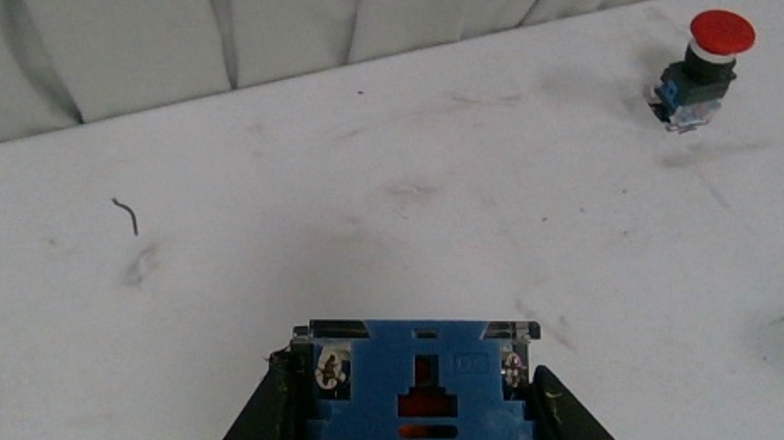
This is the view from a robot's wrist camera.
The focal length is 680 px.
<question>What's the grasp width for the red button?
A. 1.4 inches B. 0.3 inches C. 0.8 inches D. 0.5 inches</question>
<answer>A. 1.4 inches</answer>
